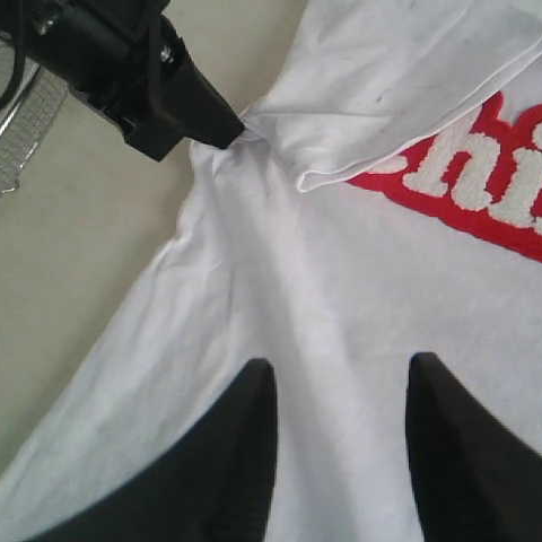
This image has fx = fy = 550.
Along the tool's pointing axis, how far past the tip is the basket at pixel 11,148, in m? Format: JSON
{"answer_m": 0.328}
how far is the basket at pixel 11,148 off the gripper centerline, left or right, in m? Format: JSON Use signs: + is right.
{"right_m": -0.244}
